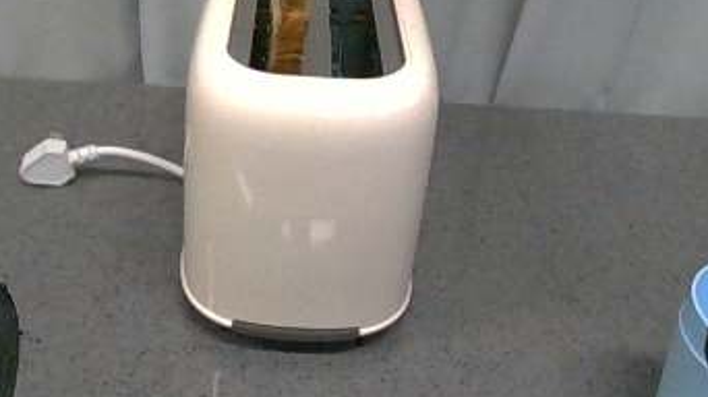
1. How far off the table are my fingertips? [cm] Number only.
27.2
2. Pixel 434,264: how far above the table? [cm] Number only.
0.0
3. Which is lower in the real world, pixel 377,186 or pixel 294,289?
pixel 294,289
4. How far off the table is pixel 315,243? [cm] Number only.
8.3
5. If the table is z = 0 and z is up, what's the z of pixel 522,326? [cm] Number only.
0.0
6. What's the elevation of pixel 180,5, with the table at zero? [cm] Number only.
8.0
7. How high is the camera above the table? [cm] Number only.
34.5
